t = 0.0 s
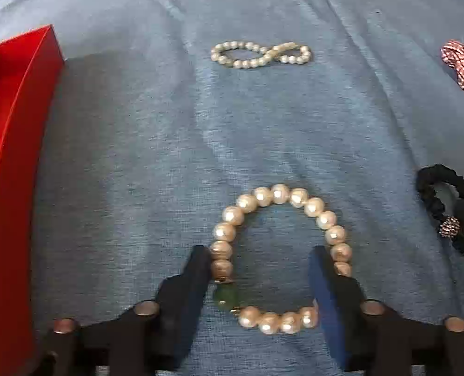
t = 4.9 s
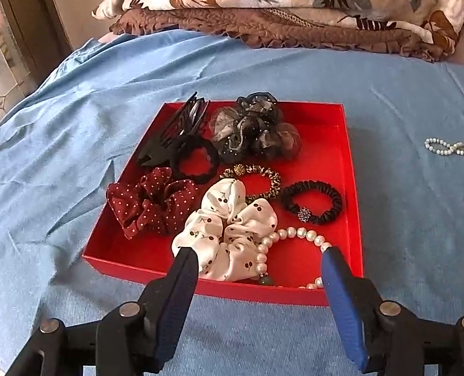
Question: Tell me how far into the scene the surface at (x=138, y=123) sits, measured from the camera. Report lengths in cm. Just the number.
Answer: 41.2

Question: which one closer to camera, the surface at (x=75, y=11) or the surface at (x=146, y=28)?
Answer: surface at (x=146, y=28)

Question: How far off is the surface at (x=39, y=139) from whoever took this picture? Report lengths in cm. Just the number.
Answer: 43.0

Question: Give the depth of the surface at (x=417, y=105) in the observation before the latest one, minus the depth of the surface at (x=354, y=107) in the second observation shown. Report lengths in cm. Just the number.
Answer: -19.2

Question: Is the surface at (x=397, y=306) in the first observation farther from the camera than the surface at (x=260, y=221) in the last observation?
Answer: No

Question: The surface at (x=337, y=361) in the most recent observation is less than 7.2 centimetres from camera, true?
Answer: No

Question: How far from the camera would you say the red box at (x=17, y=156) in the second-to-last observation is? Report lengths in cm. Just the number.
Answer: 11.7

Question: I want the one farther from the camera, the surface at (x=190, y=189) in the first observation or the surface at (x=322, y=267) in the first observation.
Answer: surface at (x=190, y=189) in the first observation

